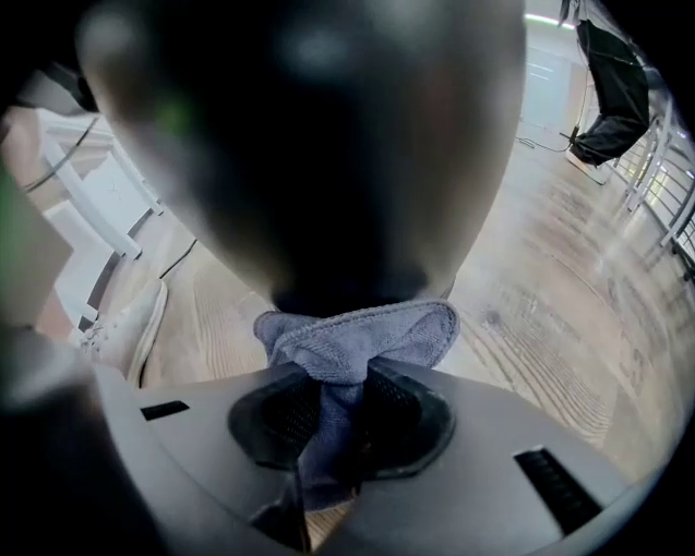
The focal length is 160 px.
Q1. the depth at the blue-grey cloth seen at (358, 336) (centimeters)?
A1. 8.5 cm.

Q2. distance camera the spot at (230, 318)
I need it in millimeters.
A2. 170 mm.

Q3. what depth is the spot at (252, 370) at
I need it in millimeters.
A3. 133 mm.

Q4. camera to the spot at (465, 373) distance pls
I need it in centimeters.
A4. 10.0 cm.

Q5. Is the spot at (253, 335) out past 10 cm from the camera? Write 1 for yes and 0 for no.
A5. 1

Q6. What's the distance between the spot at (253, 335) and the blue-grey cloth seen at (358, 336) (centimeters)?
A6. 12.8 cm.

